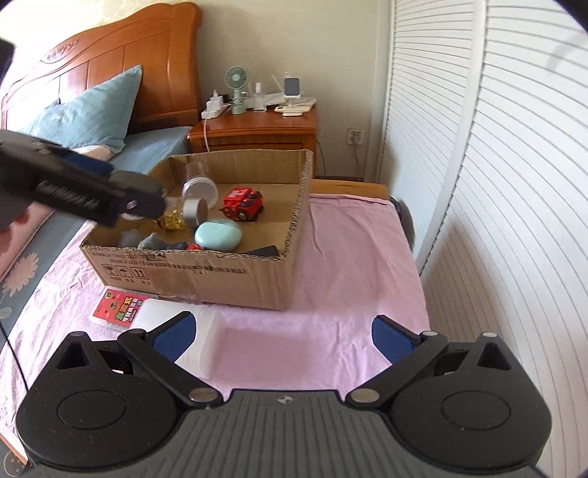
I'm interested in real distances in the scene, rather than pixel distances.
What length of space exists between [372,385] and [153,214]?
0.541 feet

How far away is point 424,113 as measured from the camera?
2.233 ft

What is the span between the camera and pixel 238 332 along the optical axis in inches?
10.38

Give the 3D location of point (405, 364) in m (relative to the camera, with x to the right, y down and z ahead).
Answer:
(0.035, 0.032, 0.068)

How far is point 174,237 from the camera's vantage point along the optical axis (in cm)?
34.9

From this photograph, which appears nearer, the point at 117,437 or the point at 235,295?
the point at 117,437

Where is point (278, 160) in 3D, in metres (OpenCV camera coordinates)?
(-0.011, -0.144, 0.418)

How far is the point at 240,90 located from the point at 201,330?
1.064 metres

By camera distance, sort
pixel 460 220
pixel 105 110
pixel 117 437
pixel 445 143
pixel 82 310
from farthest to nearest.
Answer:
pixel 105 110, pixel 445 143, pixel 460 220, pixel 82 310, pixel 117 437

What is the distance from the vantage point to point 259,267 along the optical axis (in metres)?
0.232

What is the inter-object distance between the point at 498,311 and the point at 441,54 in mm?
628

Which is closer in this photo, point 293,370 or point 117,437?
point 117,437

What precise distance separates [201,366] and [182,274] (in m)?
0.093

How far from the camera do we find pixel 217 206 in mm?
402

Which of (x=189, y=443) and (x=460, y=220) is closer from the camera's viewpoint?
(x=189, y=443)

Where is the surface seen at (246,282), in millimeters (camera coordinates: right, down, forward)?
(-35, 28, 249)

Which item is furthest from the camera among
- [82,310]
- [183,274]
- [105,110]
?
[105,110]

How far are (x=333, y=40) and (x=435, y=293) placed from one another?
1.094 metres

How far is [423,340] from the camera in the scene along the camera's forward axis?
0.289 ft

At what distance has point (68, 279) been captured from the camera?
324mm

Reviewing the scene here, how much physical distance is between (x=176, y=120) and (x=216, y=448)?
48.73 inches

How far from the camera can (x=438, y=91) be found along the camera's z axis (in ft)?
1.814

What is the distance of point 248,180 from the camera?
0.447m
